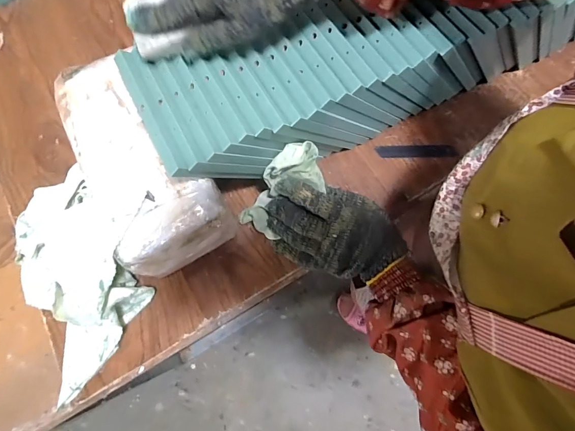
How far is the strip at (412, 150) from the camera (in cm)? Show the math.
Edges: (375, 151), (457, 151)
True size ~ 10.5 cm
Size in the image = 457 - 375 = 82 px
Focal length ~ 340 px
Distance from the camera = focal length * true size / size in the image = 340 * 10.5 / 82 = 43.5 cm
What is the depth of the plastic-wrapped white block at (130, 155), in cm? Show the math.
Edges: (78, 67), (191, 263)
True size ~ 24.6 cm
Size in the image = sqrt((191 - 78)**2 + (263 - 67)**2) = 226 px
Distance from the camera = focal length * true size / size in the image = 340 * 24.6 / 226 = 37.0 cm
